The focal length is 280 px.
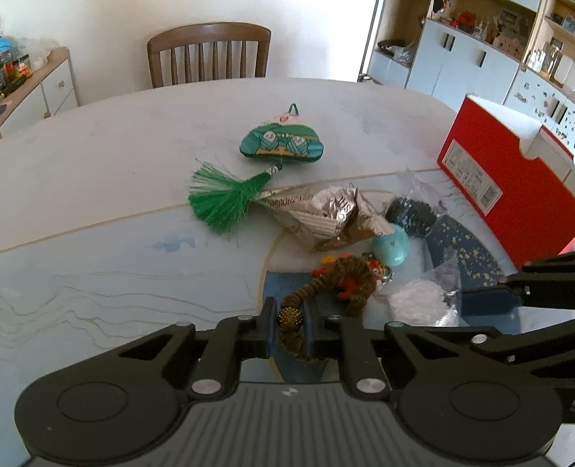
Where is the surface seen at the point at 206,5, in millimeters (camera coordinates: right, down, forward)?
(-305, -851, 759)

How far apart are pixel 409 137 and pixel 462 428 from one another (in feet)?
1.382

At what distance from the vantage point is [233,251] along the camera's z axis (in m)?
0.215

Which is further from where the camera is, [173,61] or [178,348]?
[173,61]

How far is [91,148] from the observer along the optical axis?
28.6cm

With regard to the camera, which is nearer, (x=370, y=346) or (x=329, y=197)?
(x=370, y=346)

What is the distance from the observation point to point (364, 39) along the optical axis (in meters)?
1.083

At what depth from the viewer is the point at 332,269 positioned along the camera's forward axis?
0.186 metres

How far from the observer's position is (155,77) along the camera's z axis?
2.669 feet

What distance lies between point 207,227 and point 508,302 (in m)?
0.229

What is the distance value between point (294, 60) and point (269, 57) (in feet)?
0.390

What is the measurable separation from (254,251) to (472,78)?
2368 millimetres

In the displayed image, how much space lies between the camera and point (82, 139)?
29.8 centimetres

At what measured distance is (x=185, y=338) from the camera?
8.5 cm

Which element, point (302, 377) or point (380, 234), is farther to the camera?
point (380, 234)

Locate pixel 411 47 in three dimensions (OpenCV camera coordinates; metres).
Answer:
(1.206, -1.817, 2.101)

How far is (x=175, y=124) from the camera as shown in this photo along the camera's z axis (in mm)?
328

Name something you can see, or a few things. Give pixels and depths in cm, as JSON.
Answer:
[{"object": "wooden chair", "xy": [209, 33], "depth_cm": 80.4}, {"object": "open red box", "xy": [508, 182], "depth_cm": 23.7}, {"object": "green tassel", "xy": [221, 201], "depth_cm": 23.7}, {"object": "crumpled silver foil bag", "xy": [329, 216], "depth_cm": 18.9}, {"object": "brown braided scrunchie", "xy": [329, 283], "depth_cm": 18.4}, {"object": "green pouch", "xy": [280, 143], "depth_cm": 26.6}]
